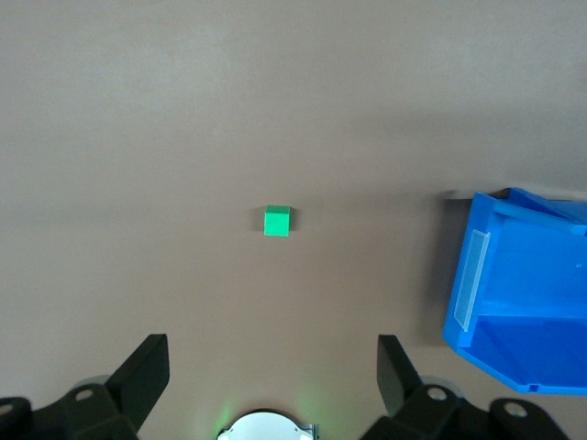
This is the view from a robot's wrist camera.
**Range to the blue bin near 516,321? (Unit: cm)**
57.9cm.

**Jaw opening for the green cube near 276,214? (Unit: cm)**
3.5cm.

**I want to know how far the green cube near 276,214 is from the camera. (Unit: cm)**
50.0cm.

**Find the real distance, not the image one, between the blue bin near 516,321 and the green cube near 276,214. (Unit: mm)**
434mm.

